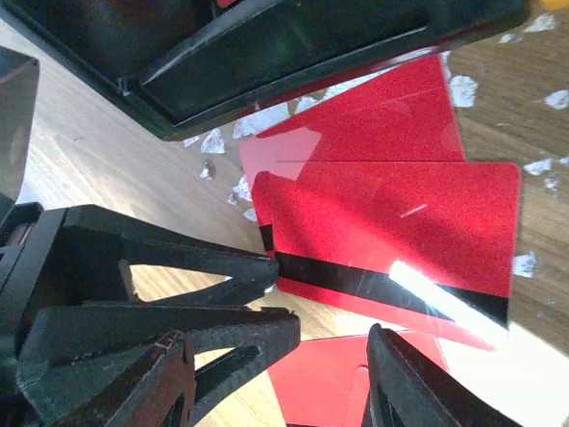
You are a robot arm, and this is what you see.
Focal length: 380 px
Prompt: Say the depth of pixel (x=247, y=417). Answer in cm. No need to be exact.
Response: Looks like 19 cm.

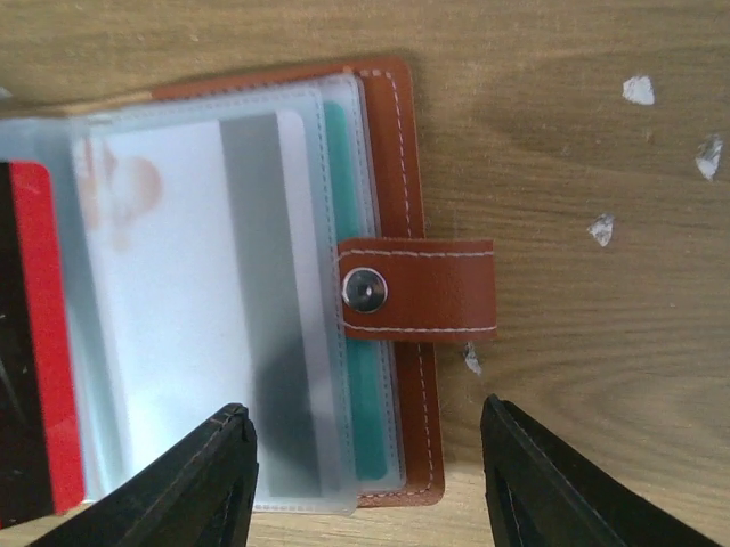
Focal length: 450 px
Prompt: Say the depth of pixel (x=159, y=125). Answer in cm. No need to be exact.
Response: Looks like 10 cm.

